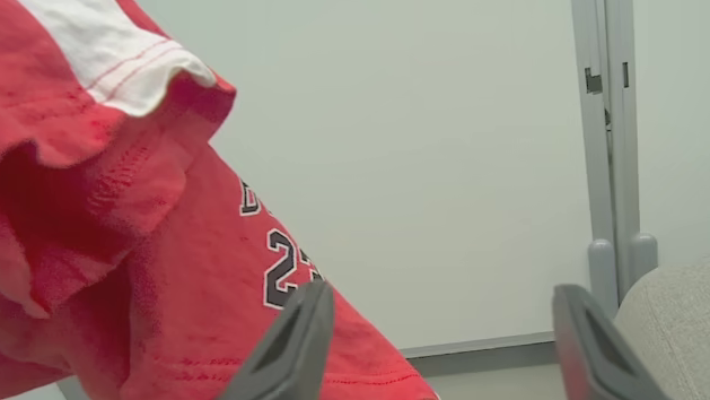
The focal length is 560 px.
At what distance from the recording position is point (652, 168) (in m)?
0.78

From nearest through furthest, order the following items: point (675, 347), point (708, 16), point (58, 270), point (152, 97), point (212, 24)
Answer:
point (58, 270), point (152, 97), point (675, 347), point (708, 16), point (212, 24)

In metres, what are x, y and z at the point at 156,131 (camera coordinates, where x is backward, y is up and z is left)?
(-0.163, 0.018, 0.055)

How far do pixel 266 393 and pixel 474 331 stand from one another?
35.23 inches

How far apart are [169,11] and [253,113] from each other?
0.592ft

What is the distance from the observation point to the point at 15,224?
0.13 m

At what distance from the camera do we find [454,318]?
3.034 ft

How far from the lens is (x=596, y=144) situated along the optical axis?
794mm

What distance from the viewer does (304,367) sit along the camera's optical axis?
0.09 m

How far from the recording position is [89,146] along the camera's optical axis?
13.8 cm

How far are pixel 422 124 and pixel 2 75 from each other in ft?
2.39

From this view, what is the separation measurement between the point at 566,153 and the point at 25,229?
0.78 metres

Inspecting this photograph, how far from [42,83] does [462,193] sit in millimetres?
752

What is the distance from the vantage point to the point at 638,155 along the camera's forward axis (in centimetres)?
78.5

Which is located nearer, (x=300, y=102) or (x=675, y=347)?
(x=675, y=347)

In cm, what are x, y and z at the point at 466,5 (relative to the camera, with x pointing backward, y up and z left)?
(-77.6, 26.7, -15.4)

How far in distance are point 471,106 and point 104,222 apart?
726mm

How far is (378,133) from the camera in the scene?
2.811 feet

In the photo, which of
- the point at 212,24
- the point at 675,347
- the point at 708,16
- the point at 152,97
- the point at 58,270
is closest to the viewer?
the point at 58,270

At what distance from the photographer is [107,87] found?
0.16m

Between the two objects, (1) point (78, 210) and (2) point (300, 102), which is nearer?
(1) point (78, 210)

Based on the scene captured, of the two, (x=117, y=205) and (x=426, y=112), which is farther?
(x=426, y=112)

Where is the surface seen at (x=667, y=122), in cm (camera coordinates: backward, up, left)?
(-76.1, 11.2, -44.9)
